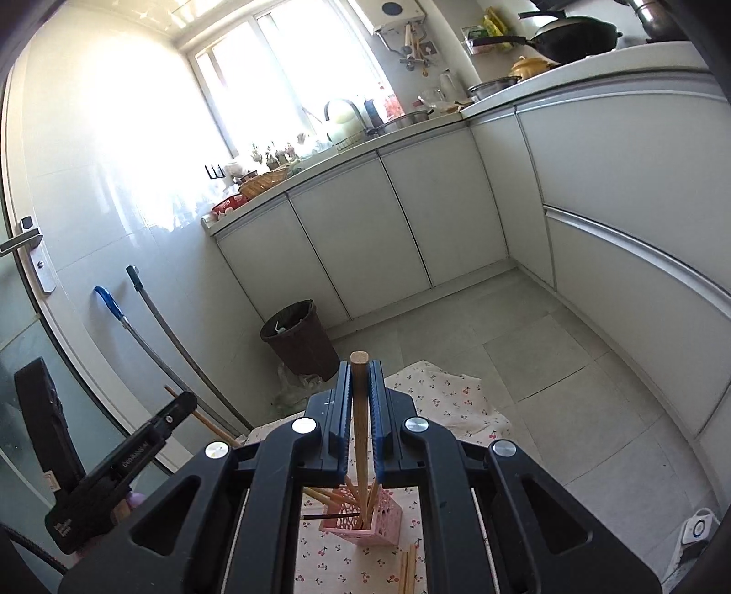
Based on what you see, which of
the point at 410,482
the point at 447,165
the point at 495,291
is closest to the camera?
the point at 410,482

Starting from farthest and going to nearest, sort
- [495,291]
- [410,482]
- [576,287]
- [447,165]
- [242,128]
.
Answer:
[242,128] > [495,291] > [447,165] > [576,287] > [410,482]

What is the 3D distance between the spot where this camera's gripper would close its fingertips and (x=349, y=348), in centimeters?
120.1

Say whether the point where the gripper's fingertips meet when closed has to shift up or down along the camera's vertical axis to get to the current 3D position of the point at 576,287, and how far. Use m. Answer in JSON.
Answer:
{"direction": "up", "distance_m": 0.082}

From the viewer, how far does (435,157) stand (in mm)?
1001

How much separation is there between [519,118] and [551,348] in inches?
28.53

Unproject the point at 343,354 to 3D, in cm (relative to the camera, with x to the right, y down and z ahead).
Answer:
(-8.0, 24.3, 128.6)

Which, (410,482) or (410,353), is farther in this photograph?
(410,353)

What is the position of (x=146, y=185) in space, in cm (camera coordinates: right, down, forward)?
(-81.5, -44.5, 77.5)

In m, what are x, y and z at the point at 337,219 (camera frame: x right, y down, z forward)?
(-0.093, -0.338, 1.122)

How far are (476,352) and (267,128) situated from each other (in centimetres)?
171.9

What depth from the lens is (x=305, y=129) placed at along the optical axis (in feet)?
4.823

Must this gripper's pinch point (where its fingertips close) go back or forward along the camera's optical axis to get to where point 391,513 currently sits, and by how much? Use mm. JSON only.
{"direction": "forward", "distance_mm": 183}

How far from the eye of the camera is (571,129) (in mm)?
409

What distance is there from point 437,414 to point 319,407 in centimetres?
44.6

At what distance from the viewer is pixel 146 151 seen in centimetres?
78.7

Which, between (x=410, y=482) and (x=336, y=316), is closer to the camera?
(x=410, y=482)

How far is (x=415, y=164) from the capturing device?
1.018 m

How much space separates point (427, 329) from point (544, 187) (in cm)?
74.1

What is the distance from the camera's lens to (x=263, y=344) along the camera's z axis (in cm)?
124.9

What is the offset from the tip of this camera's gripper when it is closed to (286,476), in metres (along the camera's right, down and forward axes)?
(-0.019, 0.007, -0.071)

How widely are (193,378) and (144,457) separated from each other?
798mm

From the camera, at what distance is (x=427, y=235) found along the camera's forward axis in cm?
115.3

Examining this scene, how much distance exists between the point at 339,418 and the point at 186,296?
1004mm

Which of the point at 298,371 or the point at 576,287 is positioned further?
the point at 298,371

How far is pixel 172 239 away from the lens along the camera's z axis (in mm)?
878

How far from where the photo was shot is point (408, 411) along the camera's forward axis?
0.089m
